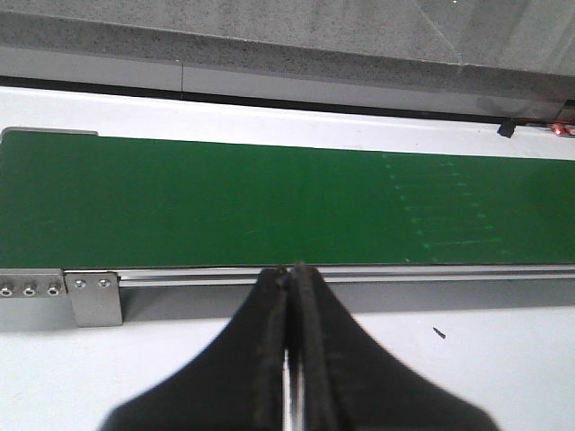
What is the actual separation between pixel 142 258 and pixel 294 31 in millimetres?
379

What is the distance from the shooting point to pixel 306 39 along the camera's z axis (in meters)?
0.565

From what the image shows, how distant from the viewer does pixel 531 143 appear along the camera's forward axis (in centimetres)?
68.1

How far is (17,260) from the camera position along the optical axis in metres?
0.298

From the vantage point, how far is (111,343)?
34.0cm

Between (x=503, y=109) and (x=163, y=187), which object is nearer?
(x=163, y=187)

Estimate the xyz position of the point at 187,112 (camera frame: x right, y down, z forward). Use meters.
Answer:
(-0.131, -0.108, 0.572)

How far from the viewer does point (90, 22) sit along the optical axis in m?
0.495

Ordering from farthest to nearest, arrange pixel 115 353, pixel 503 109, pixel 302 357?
pixel 503 109 > pixel 115 353 > pixel 302 357

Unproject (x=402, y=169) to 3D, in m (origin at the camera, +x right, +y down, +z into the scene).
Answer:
(0.117, -0.027, 0.454)

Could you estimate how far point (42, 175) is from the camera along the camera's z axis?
0.358 metres

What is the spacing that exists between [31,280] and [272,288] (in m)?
0.255

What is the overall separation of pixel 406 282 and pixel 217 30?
0.366 m

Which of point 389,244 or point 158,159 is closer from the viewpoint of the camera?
point 389,244

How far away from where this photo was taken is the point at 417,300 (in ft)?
1.391

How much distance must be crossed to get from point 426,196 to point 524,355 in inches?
6.55

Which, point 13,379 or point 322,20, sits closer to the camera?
point 13,379

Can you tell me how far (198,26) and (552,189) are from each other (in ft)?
1.448

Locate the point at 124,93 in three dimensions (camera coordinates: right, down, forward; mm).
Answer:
(-213, -133, 576)

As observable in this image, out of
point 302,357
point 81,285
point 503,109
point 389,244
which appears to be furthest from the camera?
point 503,109

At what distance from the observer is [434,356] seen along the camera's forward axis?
38.4 centimetres

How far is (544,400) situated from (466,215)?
0.167 meters

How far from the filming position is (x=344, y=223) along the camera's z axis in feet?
1.252
